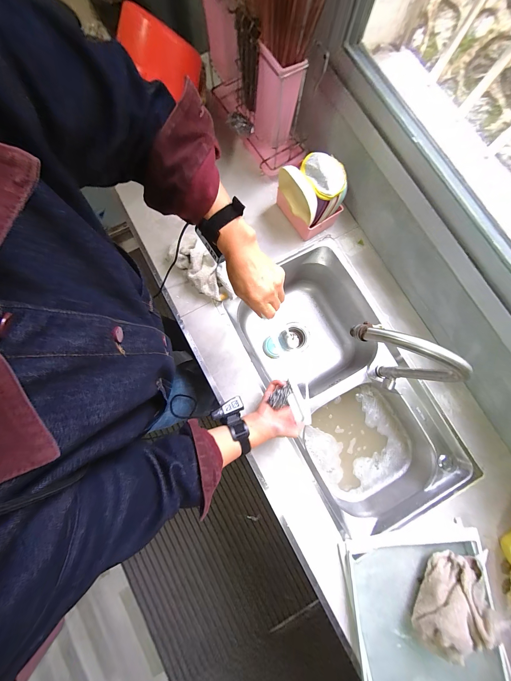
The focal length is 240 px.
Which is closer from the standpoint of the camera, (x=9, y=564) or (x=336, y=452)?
(x=9, y=564)

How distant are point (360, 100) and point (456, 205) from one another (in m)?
0.328

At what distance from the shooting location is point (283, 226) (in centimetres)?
70.4

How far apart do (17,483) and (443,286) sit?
2.519ft

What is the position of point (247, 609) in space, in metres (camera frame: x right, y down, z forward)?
(-0.044, 1.408, 1.272)

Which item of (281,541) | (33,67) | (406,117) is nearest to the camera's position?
(33,67)

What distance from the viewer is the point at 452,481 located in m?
0.638

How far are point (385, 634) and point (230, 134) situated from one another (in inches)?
54.90

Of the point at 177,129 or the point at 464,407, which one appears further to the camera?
the point at 464,407

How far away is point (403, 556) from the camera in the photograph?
0.597 meters

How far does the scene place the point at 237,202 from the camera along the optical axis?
0.342 m

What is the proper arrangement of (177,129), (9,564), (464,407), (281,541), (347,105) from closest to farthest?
1. (9,564)
2. (177,129)
3. (347,105)
4. (464,407)
5. (281,541)

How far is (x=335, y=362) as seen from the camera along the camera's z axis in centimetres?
82.2

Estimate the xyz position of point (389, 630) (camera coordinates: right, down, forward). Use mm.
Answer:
(308, 670, 568)

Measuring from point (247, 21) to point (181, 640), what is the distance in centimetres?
236.7

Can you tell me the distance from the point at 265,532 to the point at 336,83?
181.4cm

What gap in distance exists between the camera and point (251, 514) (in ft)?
4.383

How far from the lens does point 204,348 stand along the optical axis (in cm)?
64.7

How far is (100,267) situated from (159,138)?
0.573ft

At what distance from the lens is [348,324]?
2.670 feet

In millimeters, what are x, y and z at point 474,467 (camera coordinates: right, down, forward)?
(565, 327, 631)

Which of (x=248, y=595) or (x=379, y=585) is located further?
(x=248, y=595)

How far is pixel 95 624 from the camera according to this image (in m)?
1.220
